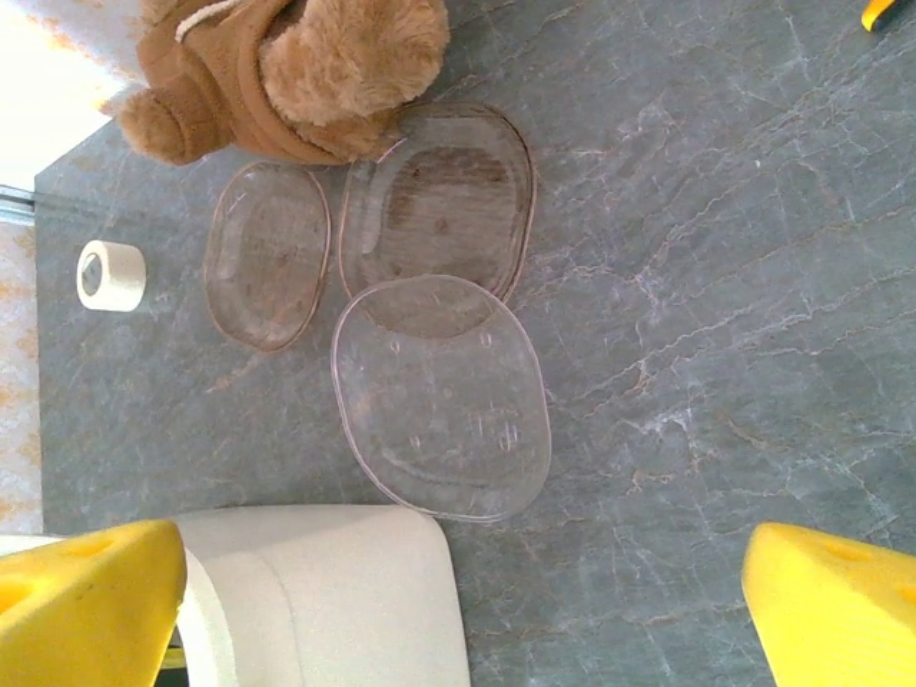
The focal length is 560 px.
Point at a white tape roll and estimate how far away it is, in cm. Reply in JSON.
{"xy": [109, 268], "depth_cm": 53.0}
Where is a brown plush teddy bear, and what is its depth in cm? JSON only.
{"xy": [304, 82], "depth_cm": 28.9}
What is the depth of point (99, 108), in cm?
59.2
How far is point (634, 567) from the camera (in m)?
0.286
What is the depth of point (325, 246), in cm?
41.0
